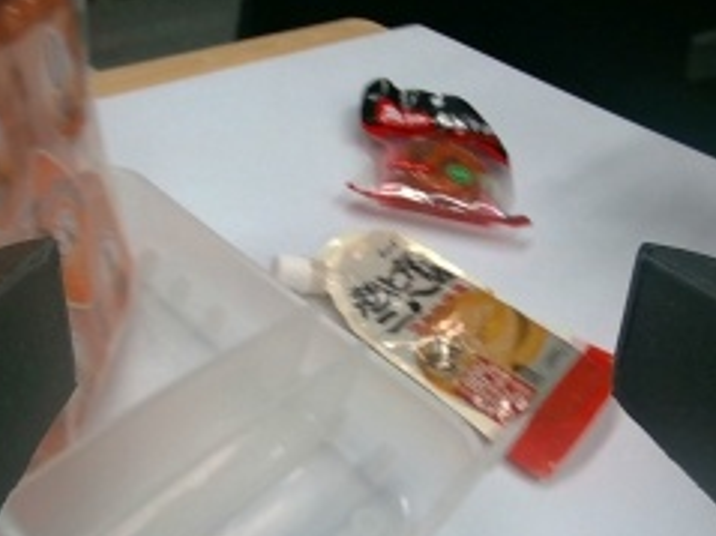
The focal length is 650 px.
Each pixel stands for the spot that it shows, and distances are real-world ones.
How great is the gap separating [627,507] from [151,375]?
8.41 inches

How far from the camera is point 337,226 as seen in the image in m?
0.40

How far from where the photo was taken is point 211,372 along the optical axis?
0.21 meters

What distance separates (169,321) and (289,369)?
3.26 inches

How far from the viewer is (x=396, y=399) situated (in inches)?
9.57

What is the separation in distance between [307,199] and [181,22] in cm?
217.5

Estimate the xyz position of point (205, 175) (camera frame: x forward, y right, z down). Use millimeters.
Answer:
(412, -98, -59)

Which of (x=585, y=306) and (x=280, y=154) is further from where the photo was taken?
(x=280, y=154)

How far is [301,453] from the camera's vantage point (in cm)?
26.2

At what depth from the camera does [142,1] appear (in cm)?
240.3

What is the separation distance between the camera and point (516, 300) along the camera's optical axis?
38.1cm

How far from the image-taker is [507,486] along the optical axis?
0.914 feet

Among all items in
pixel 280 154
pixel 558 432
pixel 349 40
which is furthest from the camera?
pixel 349 40

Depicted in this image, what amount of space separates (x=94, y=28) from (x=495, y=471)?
226.8 cm

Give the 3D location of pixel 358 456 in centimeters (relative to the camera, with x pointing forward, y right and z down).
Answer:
(26.6, 0.0, 7.8)

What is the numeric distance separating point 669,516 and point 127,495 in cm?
22.6

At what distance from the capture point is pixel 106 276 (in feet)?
0.84

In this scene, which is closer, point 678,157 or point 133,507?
point 133,507

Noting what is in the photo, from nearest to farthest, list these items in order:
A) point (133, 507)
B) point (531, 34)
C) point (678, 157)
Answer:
point (133, 507) < point (678, 157) < point (531, 34)

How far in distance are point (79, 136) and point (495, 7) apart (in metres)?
1.21

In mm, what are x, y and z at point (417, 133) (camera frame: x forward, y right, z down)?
(478, 42, -97)

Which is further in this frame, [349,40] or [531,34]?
[531,34]

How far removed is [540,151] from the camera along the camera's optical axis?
1.767 feet
